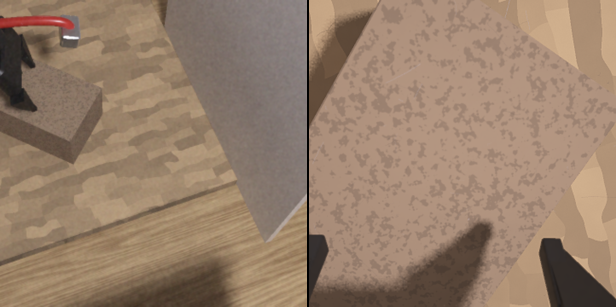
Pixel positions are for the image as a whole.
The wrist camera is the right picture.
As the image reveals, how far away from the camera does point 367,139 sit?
0.507 feet

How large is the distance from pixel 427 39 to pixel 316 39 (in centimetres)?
11.7

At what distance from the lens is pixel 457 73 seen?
15.1 centimetres

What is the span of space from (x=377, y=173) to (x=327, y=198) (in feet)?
0.085

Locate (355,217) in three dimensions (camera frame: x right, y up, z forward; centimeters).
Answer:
(-4.9, -2.9, 16.2)

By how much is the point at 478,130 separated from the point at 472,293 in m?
0.082

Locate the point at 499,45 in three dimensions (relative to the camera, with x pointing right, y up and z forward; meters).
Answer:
(0.016, 0.046, 0.150)

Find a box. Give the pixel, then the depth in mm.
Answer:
(430, 159), 159 mm

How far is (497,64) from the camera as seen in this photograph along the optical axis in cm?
15.2

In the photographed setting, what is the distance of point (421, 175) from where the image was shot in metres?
0.160

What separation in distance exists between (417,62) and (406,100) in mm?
17

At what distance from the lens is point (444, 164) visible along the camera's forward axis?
0.160m

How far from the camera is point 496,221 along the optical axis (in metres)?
0.168

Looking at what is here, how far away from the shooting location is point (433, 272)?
0.562 feet

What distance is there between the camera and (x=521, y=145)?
161mm
